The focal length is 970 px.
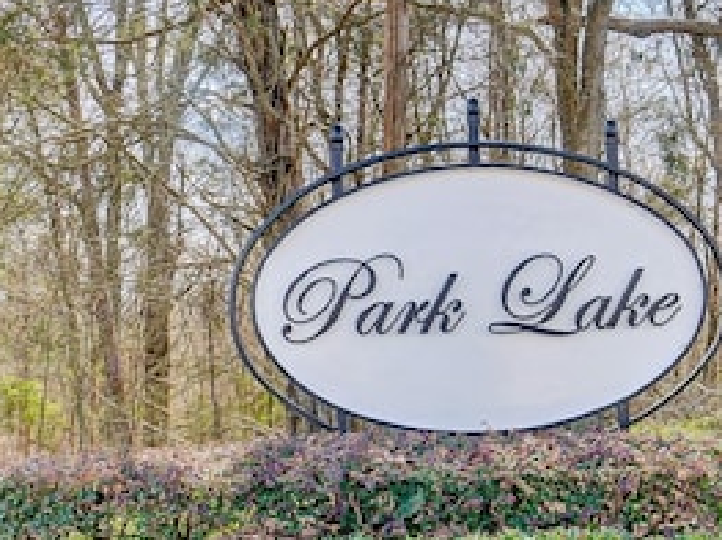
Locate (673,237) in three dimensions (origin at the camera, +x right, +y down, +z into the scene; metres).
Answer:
(1.60, -0.17, 4.77)

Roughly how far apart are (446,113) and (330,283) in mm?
5819

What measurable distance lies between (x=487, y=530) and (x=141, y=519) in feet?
4.88

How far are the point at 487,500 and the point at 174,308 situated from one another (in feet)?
18.4

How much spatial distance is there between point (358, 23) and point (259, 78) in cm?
86

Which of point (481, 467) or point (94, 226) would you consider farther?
point (94, 226)

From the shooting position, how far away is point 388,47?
7.11 meters

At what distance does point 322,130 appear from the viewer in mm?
8065

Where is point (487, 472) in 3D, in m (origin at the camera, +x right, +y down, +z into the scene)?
(0.54, 0.86, 4.03)

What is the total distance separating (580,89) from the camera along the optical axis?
790 centimetres

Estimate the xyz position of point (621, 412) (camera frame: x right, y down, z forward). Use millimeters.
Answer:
(1397, 763, 5007)

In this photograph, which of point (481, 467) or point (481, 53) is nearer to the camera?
point (481, 467)

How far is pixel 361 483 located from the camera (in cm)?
413

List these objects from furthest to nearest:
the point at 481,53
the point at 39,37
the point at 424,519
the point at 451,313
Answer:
the point at 481,53 → the point at 39,37 → the point at 451,313 → the point at 424,519

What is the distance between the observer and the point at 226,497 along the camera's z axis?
13.8 feet

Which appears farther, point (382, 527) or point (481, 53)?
point (481, 53)

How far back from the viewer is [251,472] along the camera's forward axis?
427cm

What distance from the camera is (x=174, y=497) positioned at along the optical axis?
167 inches

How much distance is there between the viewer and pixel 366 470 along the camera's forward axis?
4.17 metres

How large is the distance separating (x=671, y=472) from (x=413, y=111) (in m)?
6.54

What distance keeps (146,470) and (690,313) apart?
2.73 m

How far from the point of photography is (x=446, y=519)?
400 cm

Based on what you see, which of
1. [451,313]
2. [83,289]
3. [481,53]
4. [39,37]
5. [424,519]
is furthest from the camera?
[481,53]
